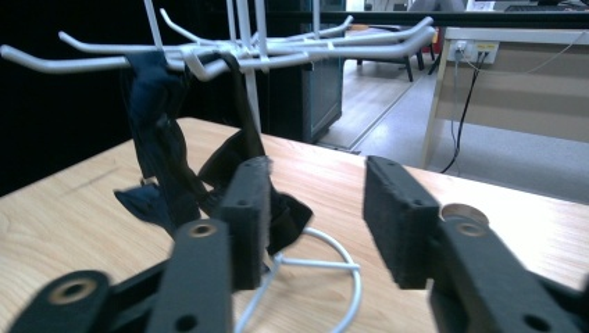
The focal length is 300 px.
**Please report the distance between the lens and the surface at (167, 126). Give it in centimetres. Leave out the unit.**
14.2

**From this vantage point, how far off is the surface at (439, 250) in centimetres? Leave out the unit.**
7.0

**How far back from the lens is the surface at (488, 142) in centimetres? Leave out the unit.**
183.5

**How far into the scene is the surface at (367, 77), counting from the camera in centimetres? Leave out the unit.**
313.3

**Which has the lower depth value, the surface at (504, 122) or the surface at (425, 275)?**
surface at (425, 275)

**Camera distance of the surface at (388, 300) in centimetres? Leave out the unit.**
25.6

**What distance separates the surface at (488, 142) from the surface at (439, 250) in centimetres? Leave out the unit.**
211.6

